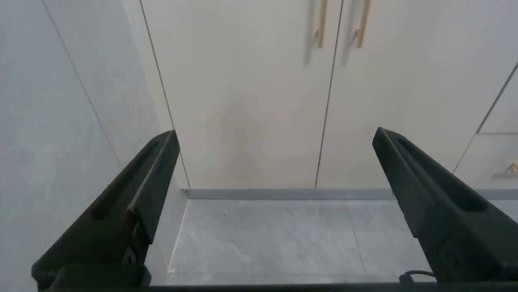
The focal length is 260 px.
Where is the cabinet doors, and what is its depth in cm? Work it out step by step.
Position in the image: (341, 89)
Opposite edges: (330, 94), (497, 94)
Apparent size = 497 − 330 = 167 px
Actual size ≈ 39.5 cm
Distance = focal length × actual size ÷ apparent size = 260 × 39.5 ÷ 167 = 61.5 cm
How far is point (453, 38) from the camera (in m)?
0.533
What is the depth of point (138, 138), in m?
0.571
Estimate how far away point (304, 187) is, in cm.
80.9
